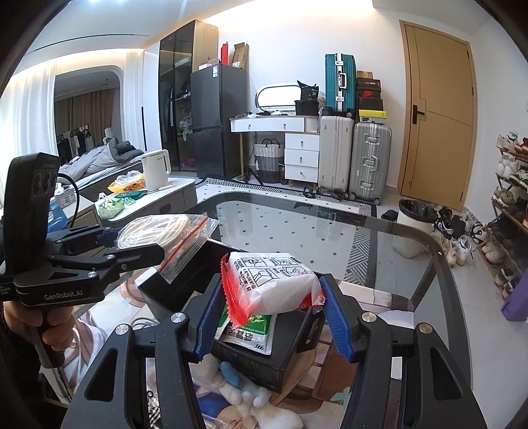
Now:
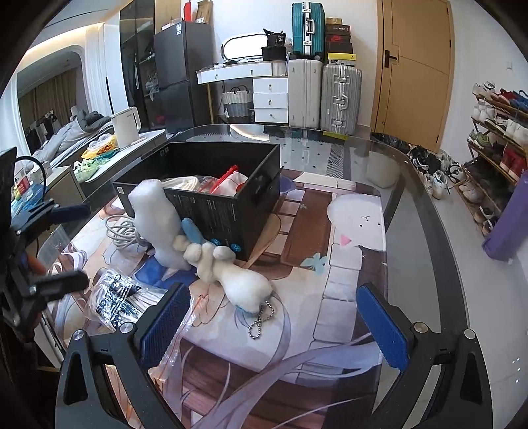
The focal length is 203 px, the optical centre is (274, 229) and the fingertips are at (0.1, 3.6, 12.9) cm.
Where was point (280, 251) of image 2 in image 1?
[313, 385]
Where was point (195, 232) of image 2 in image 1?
[234, 375]
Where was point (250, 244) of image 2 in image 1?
[285, 382]
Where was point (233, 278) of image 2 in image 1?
[269, 420]
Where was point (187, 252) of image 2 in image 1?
[228, 396]
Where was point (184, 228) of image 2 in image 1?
[222, 369]
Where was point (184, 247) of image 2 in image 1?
[221, 383]
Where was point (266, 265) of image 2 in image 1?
[298, 398]
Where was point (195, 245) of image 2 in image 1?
[234, 390]
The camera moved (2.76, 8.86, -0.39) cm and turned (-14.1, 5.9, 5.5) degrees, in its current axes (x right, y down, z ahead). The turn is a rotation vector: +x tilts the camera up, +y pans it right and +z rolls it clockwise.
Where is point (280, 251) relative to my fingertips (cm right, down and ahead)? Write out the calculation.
In image 1: (313, 385)
Lens distortion: too large to triangulate
Depth by eye ≈ 19.7 cm
Right of the camera = (x − centre x) × depth ÷ focal length = (280 − 274) × 19.7 ÷ 203 = 0.6 cm
Down from the camera = (y − centre y) × depth ÷ focal length = (251 − 229) × 19.7 ÷ 203 = 2.1 cm
From the fingertips = (right, down, depth) − fingertips = (0.6, 2.1, 19.7) − (0.1, 3.6, 12.9) = (0.5, -1.5, 6.8) cm
Between the fingers? no
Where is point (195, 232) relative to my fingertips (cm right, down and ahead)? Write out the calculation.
In image 1: (234, 375)
Lens distortion: too large to triangulate
Depth by eye ≈ 16.1 cm
Right of the camera ≈ -6.6 cm
Down from the camera ≈ 0.3 cm
From the fingertips = (right, down, depth) − fingertips = (-6.6, 0.3, 16.1) − (0.1, 3.6, 12.9) = (-6.7, -3.3, 3.2) cm
Between the fingers? no
